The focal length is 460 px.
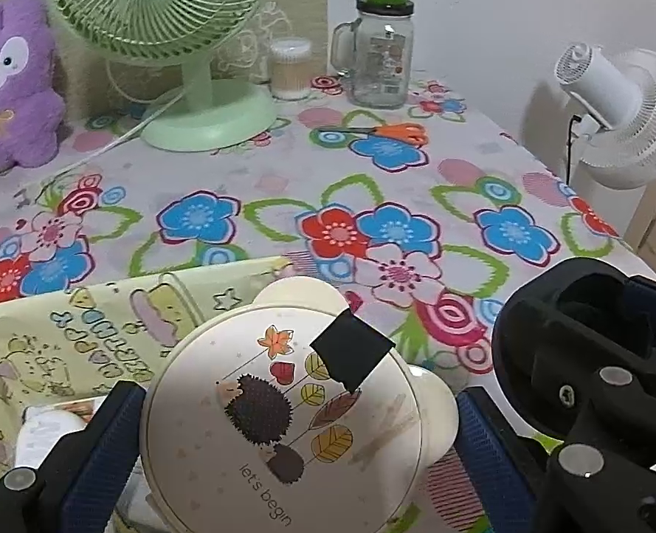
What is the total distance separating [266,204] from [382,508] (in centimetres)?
33.9

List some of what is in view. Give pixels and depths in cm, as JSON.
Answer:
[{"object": "pale yellow cartoon-print fabric bin", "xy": [27, 341], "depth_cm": 20.0}, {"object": "flower-patterned bench", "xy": [263, 193], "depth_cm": 42.0}]

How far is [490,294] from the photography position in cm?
33.7

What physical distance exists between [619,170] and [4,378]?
34.54 inches

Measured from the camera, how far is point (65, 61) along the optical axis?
1.611 feet

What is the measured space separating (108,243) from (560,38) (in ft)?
2.849

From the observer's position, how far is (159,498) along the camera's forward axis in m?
0.093

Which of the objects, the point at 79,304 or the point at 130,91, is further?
the point at 130,91

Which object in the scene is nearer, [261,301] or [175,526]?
[175,526]

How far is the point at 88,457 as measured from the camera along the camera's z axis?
0.255ft

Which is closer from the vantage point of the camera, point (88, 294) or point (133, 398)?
point (133, 398)

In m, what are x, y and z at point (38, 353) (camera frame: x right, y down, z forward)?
(-0.156, 0.048, 0.207)

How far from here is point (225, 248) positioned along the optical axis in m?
0.366

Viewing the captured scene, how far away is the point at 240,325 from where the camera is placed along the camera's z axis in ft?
0.402

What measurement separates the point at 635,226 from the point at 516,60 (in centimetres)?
82.7

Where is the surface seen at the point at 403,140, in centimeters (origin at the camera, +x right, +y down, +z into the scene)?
(8.7, -14.3, 50.1)

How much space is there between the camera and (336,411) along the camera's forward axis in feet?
0.362

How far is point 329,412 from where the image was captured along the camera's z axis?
4.34 inches
